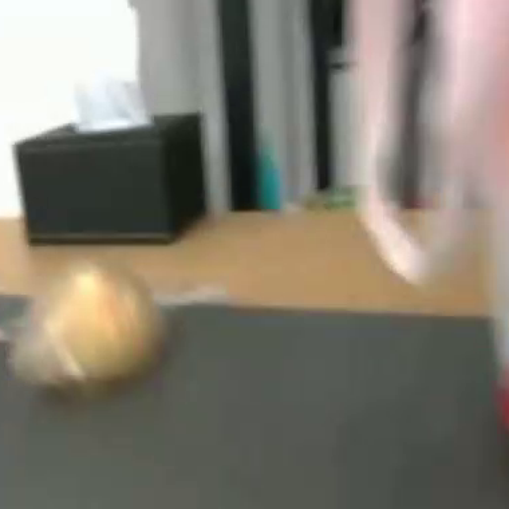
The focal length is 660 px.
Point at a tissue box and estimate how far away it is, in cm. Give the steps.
Location: (127, 185)
Edges: (22, 187), (204, 176)
Span in pixels = √((204 - 22)² + (187 - 176)²) = 182 px
True span ≈ 22.1 cm
Distance from the camera = focal length × true span / span in pixels = 660 × 22.1 / 182 = 80.1 cm
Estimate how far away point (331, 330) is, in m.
0.510
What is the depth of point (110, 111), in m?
0.778
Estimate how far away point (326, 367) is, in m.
0.463
